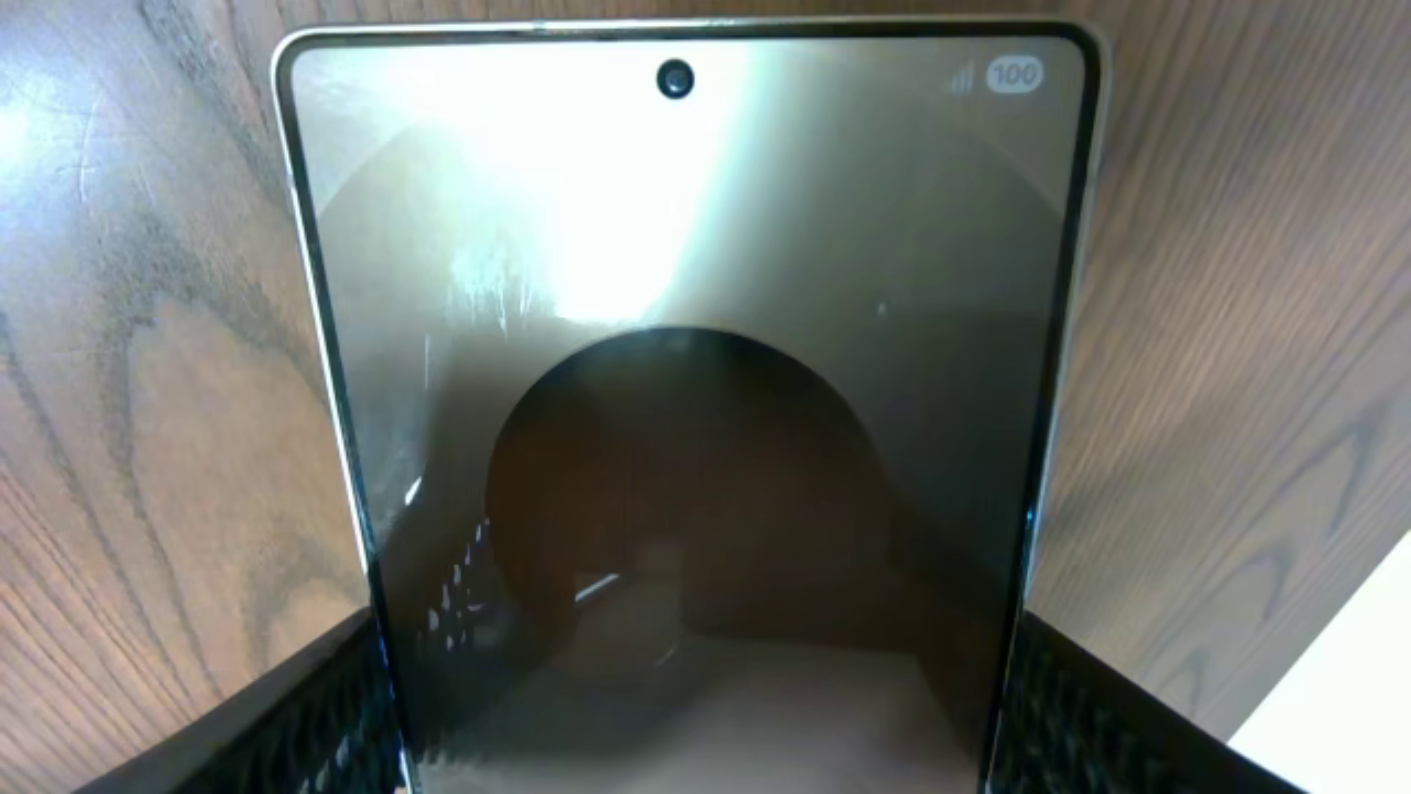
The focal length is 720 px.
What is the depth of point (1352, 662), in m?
0.473
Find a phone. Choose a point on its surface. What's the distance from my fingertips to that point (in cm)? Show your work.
Where the fingertips would meet: pixel (704, 651), depth ≈ 9.5 cm
Phone: pixel (693, 241), depth ≈ 7.5 cm
Ahead = object depth − fingertip depth = 7.5 − 9.5 = -2.0 cm
Right of the fingertips ≈ -0.1 cm
Down from the fingertips ≈ -5.0 cm
Distance = √(ahead² + right² + down²) = √((-2.0)² + (-0.1)² + (-5.0)²) = 5.4 cm
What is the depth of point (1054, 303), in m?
0.076
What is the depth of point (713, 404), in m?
0.082
